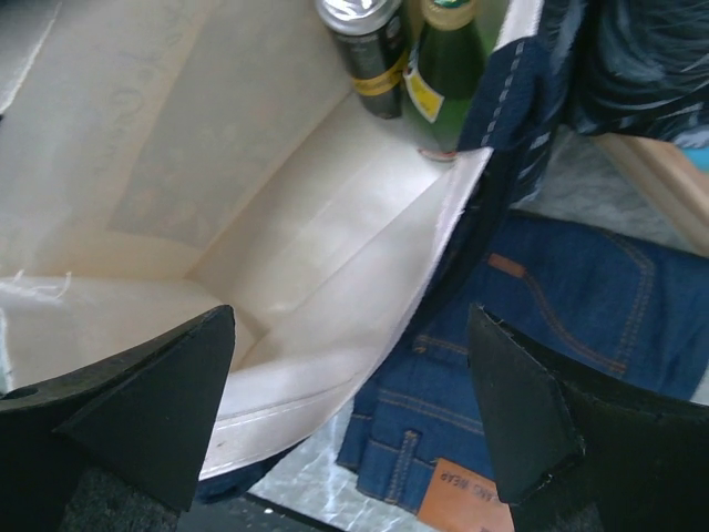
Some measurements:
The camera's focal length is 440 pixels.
* **camera range to the spot at column 72, row 327:** 20.1cm
* **depth to the spot at column 86, row 418:** 7.1cm
* **the spot at column 252, row 501 or the spot at column 610, row 456 nearer camera:** The spot at column 610, row 456
